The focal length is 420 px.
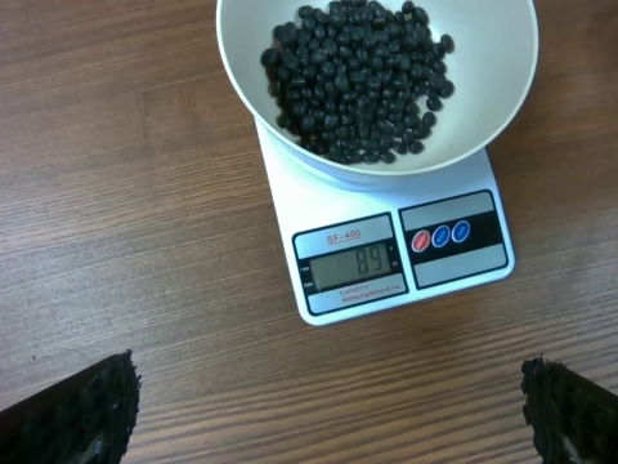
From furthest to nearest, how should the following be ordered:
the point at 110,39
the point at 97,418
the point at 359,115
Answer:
the point at 110,39 → the point at 359,115 → the point at 97,418

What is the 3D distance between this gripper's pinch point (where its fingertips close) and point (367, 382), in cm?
20.0

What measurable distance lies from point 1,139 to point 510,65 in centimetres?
34.2

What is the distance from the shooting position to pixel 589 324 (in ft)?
0.934

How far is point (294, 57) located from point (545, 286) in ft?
0.773

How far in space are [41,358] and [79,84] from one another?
0.637ft

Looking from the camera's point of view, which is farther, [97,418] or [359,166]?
[359,166]

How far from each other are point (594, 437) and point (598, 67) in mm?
353

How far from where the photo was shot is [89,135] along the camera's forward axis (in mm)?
312

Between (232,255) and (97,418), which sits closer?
(97,418)

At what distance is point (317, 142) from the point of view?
0.262 m

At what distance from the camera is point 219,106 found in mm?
315

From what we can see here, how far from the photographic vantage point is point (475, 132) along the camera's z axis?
225 millimetres

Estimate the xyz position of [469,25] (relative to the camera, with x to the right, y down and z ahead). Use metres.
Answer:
(0.103, -0.133, 0.260)

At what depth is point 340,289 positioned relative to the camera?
273 millimetres

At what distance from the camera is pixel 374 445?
0.895ft

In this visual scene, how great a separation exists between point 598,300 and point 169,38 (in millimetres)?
375

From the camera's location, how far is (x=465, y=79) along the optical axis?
0.267m

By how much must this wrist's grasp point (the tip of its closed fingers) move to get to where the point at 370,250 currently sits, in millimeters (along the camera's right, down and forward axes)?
(34, -22, 180)

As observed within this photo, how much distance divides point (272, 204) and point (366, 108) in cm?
9.4

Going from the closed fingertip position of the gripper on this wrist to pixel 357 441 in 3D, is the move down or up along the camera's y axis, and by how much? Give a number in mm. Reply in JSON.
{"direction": "down", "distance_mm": 104}

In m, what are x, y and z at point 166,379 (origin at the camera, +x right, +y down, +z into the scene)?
(-0.093, 0.097, 0.282)

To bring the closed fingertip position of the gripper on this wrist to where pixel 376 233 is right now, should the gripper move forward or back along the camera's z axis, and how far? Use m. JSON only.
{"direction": "forward", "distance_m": 0.181}

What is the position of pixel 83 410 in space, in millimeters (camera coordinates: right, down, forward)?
(-41, 32, 79)

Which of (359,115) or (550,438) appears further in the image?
(359,115)

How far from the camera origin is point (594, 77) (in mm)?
318

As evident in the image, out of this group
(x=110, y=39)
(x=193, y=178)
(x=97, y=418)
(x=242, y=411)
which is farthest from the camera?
(x=110, y=39)
